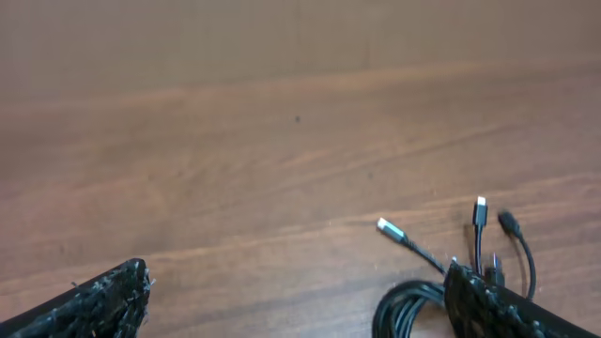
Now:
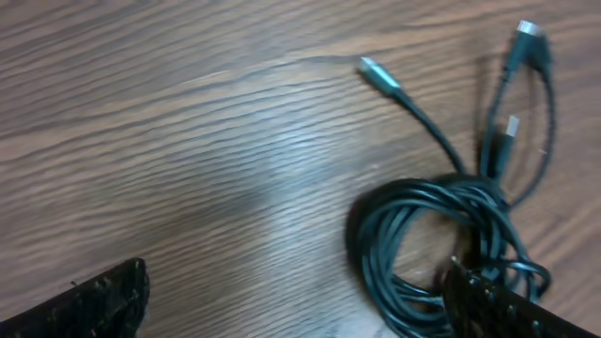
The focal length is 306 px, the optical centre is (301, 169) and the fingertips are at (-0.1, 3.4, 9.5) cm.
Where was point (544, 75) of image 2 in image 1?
[517, 235]
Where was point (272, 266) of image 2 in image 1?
out of view
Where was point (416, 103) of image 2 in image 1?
[420, 247]
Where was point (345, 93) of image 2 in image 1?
[369, 241]
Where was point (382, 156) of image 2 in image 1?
[398, 279]
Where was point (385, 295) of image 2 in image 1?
out of view
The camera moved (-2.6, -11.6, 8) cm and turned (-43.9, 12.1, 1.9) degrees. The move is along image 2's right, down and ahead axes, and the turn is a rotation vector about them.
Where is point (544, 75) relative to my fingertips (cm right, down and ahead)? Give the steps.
Same point in image 1: (517, 235)
Lens distortion: small
Corrected for the turn = (517, 235) rotated by (43.9, -12.1, -1.9) degrees = (451, -21)
Shift in y = -21 − 75 = -96 px
Pixels from centre = -21 − 169 = -190 px
Depth = (focal length × move down − pixels from centre × move ahead) / shift = (306 × (-11.6) − (-190) × 8) / (-96) = (-3549.6 − (-1520)) / (-96) = -2029.6 / (-96) = 21.1 cm
Right of the camera ≈ 17.0 cm
Down from the camera ≈ -6.6 cm
From the fingertips = (right, down, depth) − fingertips = (17.0, -6.6, 21.1) − (-0.1, 3.4, 9.5) = (17.1, -10.0, 11.6) cm
Is that point where the fingertips would close? no
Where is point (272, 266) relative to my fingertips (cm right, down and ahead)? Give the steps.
Same point in image 1: out of view, so can't triangulate
Depth ≈ 17.6 cm
Right of the camera = (x − centre x) × depth / focal length = (272 − 301) × 17.6 / 306 = -1.7 cm
Down from the camera = (y − centre y) × depth / focal length = (266 − 169) × 17.6 / 306 = 5.6 cm
From the fingertips = (right, down, depth) − fingertips = (-1.7, 5.6, 17.6) − (-0.1, 3.4, 9.5) = (-1.6, 2.2, 8.1) cm
Is that point where the fingertips would close? no
